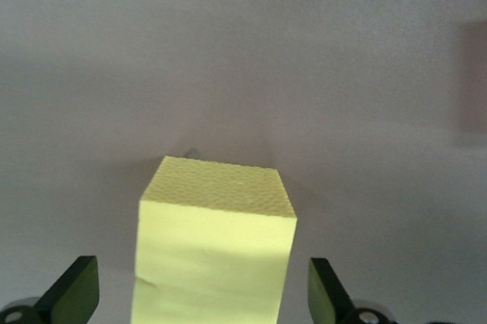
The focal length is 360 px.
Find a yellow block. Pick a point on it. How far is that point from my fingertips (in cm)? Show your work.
Where the fingertips would meet: at (203, 277), depth ~ 16.4 cm
Yellow block: at (217, 222), depth ~ 12.8 cm
Forward = object depth - fingertip depth = 12.8 - 16.4 = -3.6 cm
Right of the fingertips ~ 0.7 cm
Down from the fingertips ~ -3.4 cm
Total distance = sqrt(forward**2 + right**2 + down**2) = sqrt((-3.6)**2 + 0.7**2 + (-3.4)**2) = 5.0 cm
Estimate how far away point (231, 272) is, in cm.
13.2
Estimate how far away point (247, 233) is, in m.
0.13
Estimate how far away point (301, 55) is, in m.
0.18
